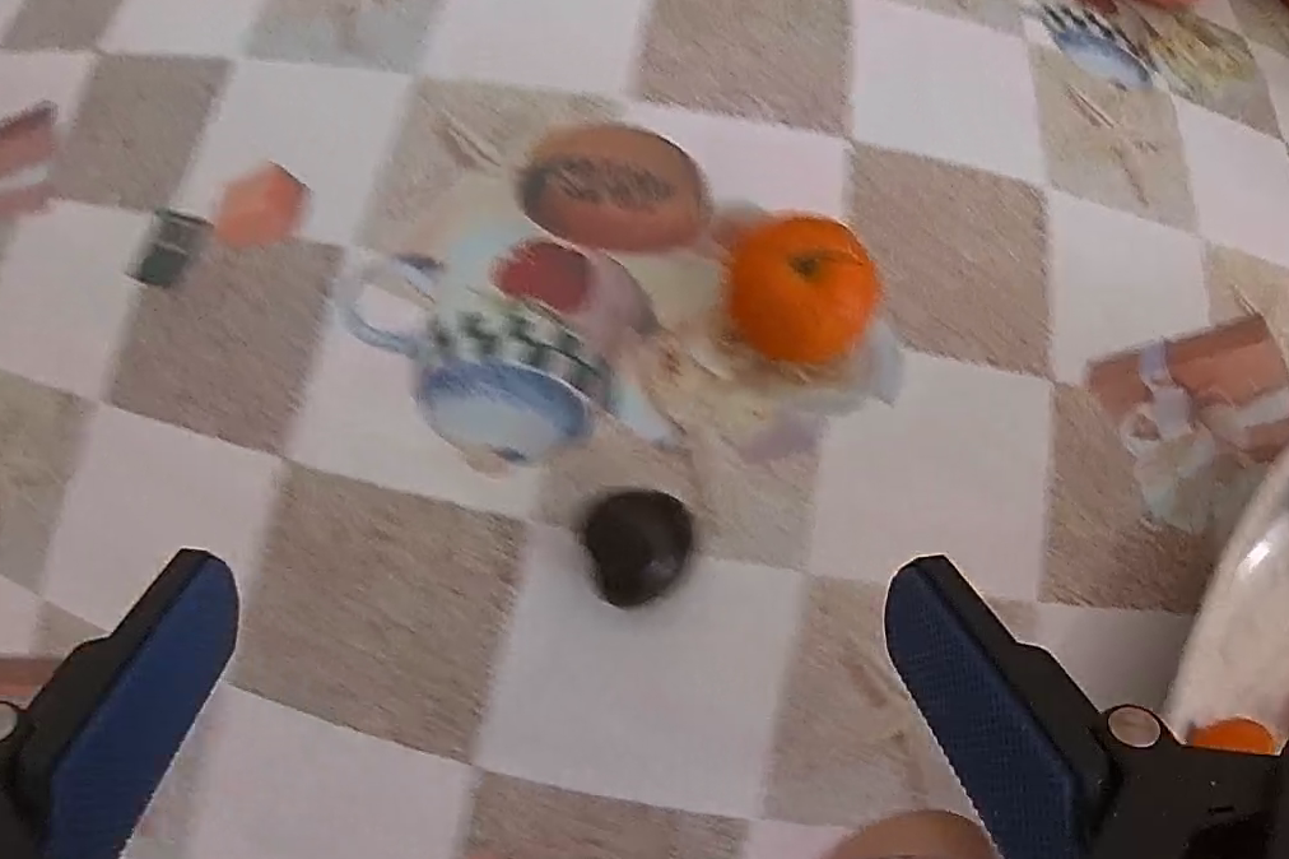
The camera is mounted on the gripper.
Q1. Planning a pinch grasp on the dark round fruit @ [637, 535]: how wide is it?
A1. Around 2 centimeters across.

